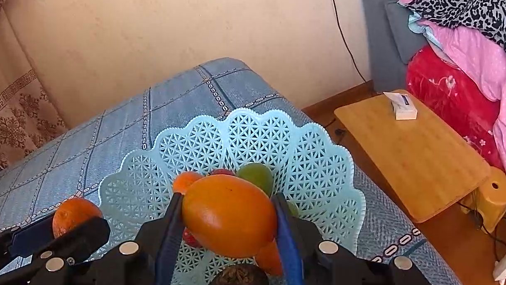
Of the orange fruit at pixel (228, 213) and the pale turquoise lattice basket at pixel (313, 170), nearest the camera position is the orange fruit.
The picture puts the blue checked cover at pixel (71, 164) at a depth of 16.0 in.
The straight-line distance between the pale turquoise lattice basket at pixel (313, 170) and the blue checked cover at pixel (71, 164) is 16.2 in.
